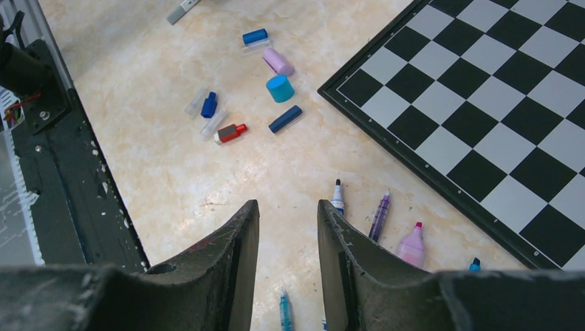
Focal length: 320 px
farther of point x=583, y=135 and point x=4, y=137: point x=4, y=137
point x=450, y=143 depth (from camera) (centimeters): 29
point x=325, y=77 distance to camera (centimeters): 38
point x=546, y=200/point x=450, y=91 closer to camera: point x=546, y=200
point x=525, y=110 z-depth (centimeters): 28
